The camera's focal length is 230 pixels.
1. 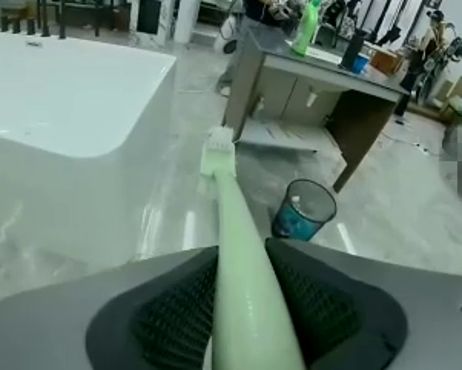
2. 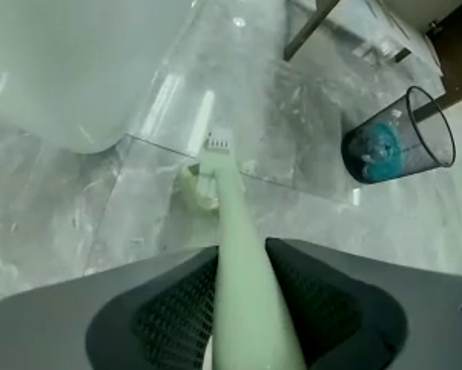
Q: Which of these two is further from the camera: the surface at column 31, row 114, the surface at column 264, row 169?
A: the surface at column 264, row 169
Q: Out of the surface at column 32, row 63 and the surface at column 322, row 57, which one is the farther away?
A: the surface at column 322, row 57
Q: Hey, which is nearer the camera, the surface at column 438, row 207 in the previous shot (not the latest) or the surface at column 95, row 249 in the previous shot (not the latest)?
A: the surface at column 95, row 249 in the previous shot (not the latest)
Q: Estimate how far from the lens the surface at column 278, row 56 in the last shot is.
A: about 67.3 cm
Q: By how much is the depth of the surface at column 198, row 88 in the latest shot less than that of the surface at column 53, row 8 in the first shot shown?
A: 164.3 cm
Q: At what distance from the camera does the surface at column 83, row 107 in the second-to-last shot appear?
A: about 55.8 cm
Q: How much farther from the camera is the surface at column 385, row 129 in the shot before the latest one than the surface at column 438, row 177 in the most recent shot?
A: 153.1 cm
